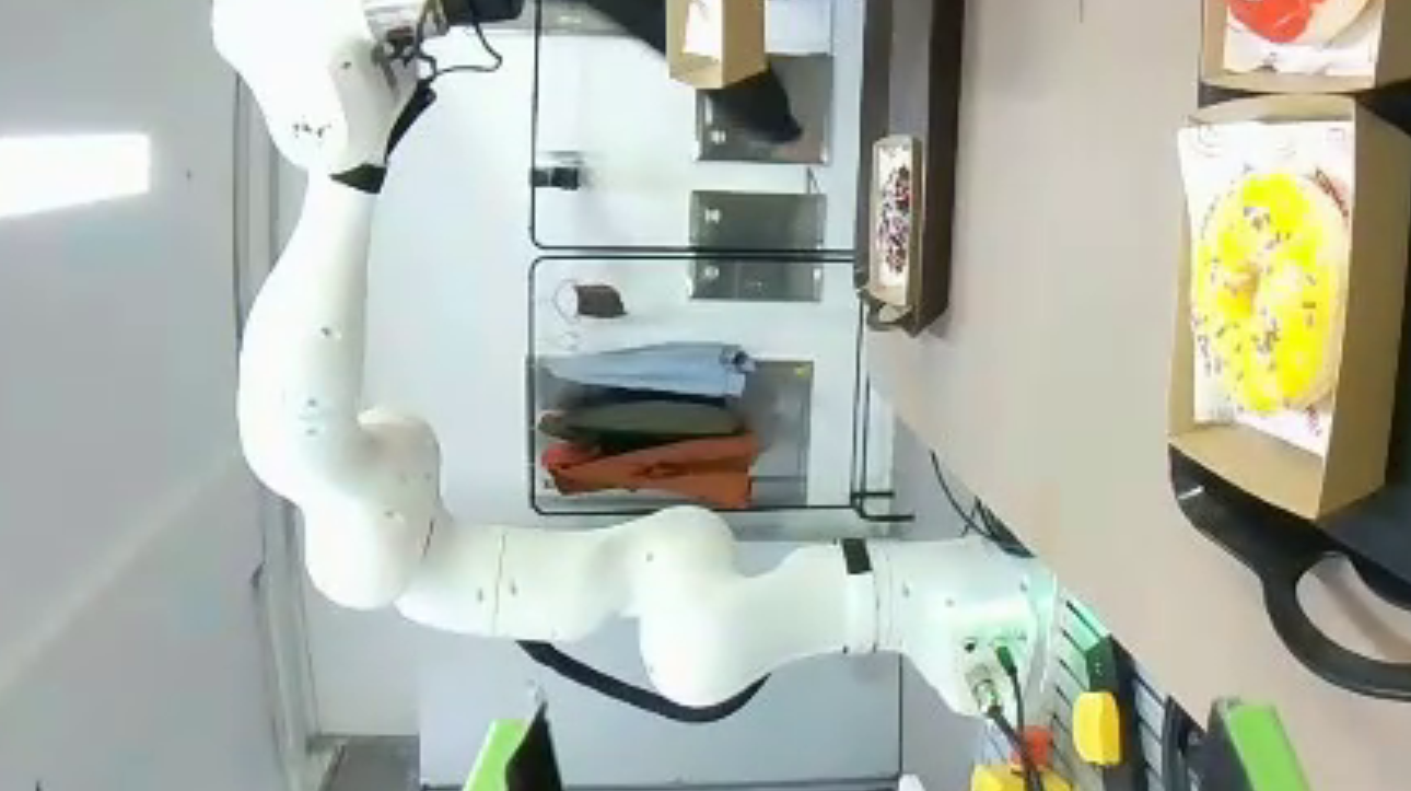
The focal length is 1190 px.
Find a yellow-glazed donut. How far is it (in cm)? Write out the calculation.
Location: (1268, 254)
Edges: (1269, 172), (1269, 411)
Apparent size = 411 - 172 = 239 px
Real size ≈ 9.0 cm
Depth = focal length * real size / apparent size = 1190 * 9.0 / 239 = 44.8 cm
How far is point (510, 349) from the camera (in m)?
4.300
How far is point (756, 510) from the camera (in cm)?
460.3
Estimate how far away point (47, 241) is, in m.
2.333
